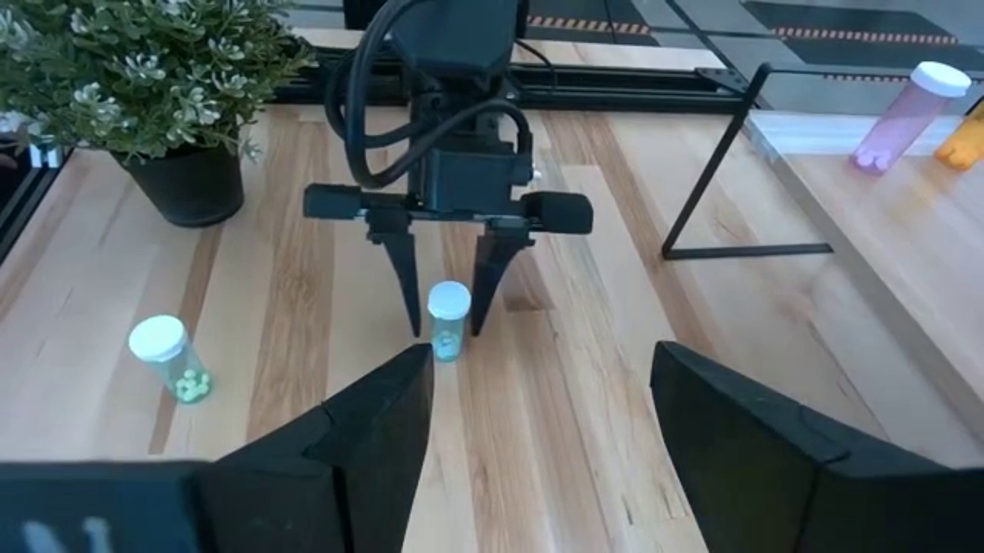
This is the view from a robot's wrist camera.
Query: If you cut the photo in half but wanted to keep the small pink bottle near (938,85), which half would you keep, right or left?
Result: right
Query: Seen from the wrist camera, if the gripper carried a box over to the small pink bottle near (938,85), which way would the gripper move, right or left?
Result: right
